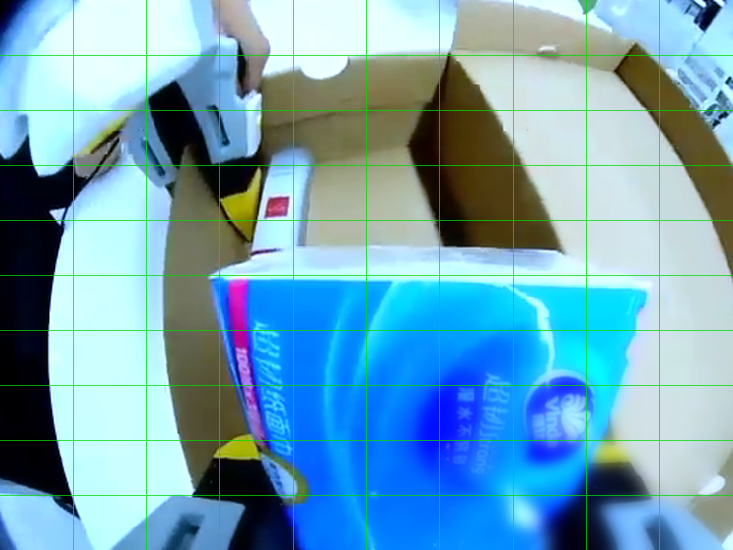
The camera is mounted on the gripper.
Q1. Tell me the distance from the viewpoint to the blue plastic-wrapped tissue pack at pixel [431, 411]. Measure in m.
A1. 0.051m

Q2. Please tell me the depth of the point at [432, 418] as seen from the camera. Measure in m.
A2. 0.051m

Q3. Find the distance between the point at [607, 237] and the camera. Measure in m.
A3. 0.102m

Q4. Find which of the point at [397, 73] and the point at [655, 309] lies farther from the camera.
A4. the point at [397, 73]

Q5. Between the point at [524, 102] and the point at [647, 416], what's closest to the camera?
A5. the point at [647, 416]

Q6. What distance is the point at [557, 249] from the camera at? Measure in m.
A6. 0.105m

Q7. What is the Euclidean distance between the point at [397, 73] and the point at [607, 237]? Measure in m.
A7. 0.149m

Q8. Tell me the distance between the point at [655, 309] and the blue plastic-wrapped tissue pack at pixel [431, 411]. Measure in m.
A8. 0.122m

